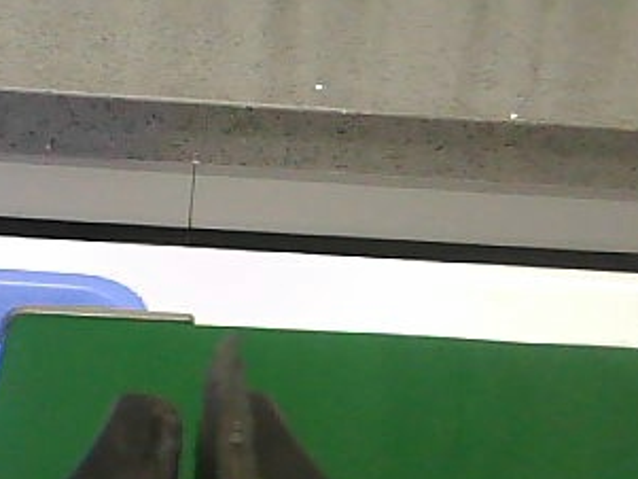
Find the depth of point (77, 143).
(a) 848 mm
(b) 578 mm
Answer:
b
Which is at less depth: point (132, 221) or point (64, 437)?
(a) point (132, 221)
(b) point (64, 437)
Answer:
b
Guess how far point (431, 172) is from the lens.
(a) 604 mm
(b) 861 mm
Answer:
a
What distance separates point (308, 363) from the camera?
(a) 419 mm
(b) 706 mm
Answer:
a
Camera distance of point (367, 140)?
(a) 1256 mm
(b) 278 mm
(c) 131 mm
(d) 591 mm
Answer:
d
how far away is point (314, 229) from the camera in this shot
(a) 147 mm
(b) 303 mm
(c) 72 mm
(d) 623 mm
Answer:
d
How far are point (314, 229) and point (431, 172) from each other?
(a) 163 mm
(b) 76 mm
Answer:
b
